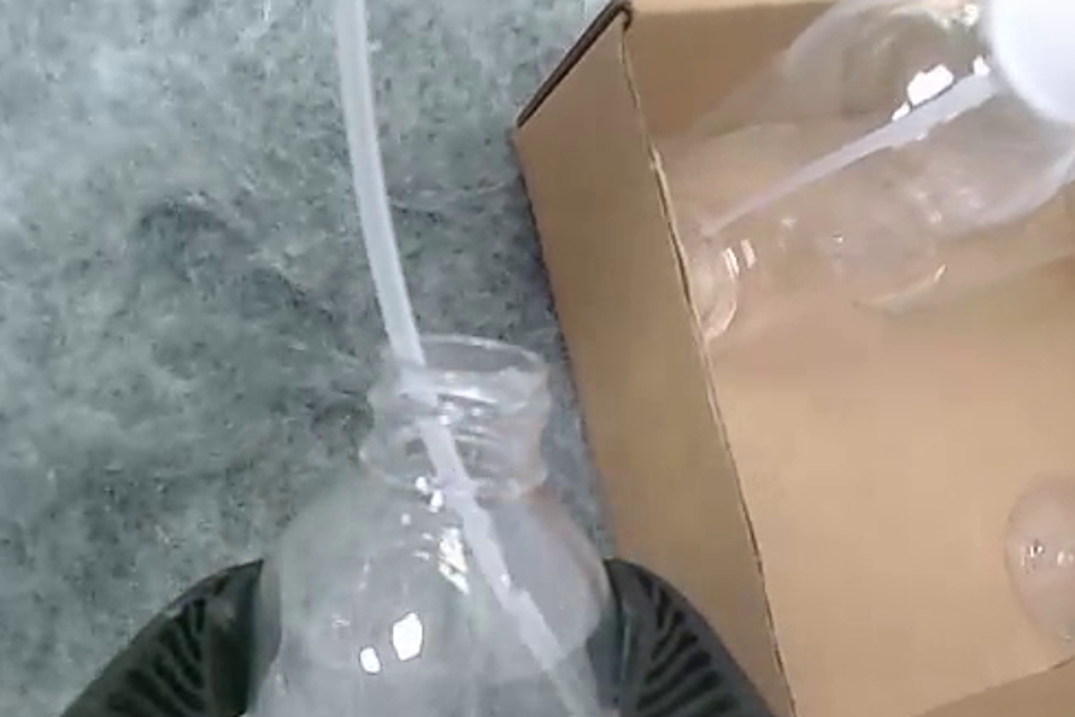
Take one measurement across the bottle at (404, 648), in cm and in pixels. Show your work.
Physical span ~ 4.4 cm
Edge pixels: (264, 648), (612, 648)
Apparent span = 612 - 264 = 348 px
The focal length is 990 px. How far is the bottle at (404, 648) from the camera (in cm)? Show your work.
Depth = focal length * physical span / apparent span = 990 * 4.4 / 348 = 12.5 cm
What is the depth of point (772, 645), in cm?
16.4
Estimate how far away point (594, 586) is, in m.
0.13
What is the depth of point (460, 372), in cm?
12.8
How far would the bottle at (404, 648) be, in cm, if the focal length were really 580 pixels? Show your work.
Depth = focal length * physical span / apparent span = 580 * 4.4 / 348 = 7.3 cm
